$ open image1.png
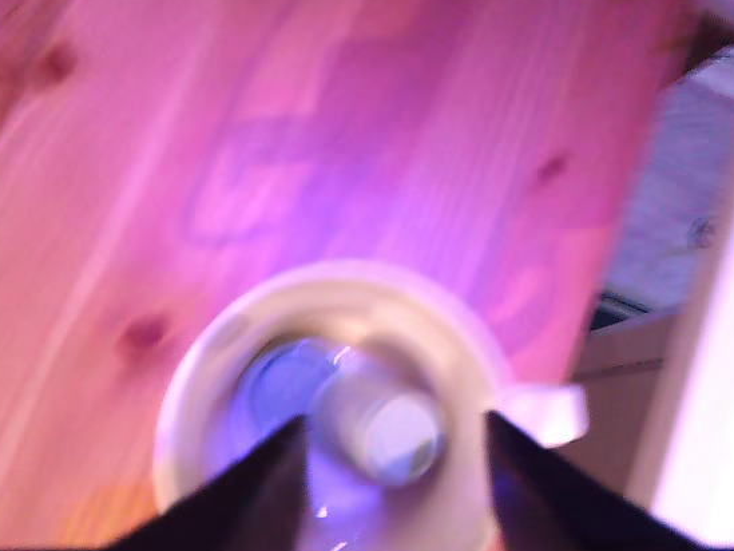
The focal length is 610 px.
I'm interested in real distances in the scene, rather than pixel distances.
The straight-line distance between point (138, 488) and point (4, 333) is 73 millimetres.
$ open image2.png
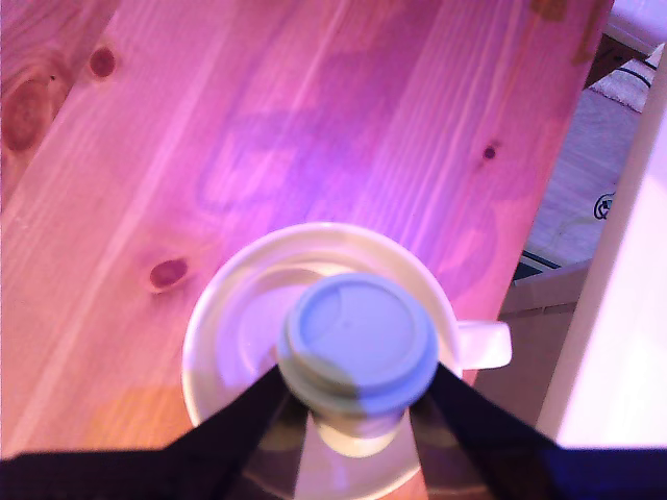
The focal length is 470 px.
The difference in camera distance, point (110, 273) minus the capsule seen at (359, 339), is 117 millimetres.
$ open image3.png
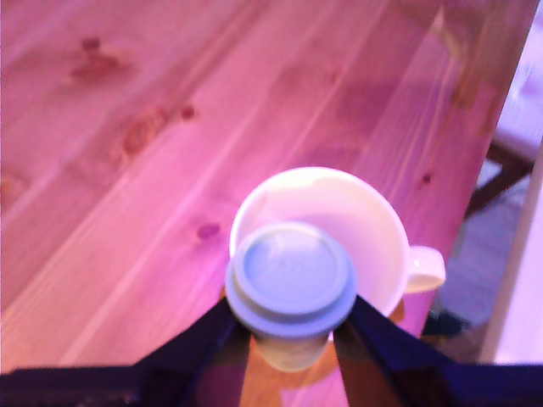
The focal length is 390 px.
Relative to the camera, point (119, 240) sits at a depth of 251 millimetres.
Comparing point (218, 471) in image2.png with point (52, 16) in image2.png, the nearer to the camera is point (218, 471) in image2.png.
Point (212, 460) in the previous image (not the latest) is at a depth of 68 millimetres.
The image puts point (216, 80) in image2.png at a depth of 225 millimetres.
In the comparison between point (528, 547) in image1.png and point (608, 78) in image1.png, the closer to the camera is point (528, 547) in image1.png.
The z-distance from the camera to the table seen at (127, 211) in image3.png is 260 millimetres.
